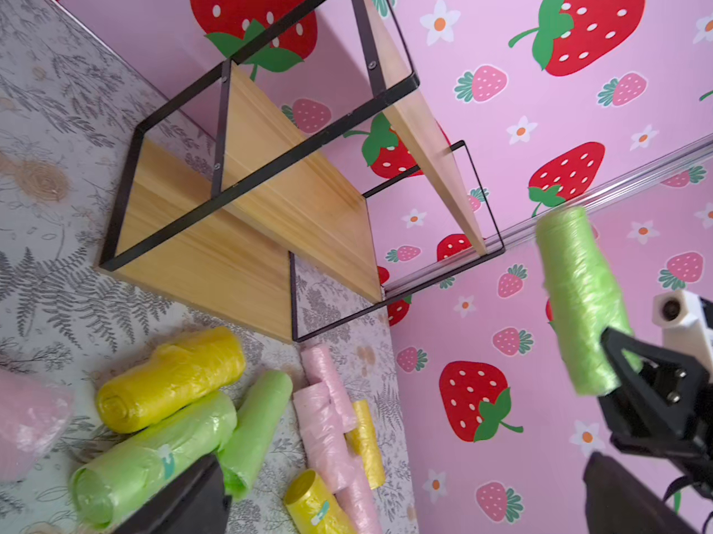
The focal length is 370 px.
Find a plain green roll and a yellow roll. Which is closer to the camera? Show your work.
Plain green roll: at (125, 474), depth ≈ 30.2 cm
Yellow roll: at (200, 362), depth ≈ 39.9 cm
Compare the depths: 30.2 < 39.9
Closer to the camera: plain green roll
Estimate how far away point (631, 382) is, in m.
0.269
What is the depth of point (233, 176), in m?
0.349
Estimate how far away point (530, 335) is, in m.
0.847
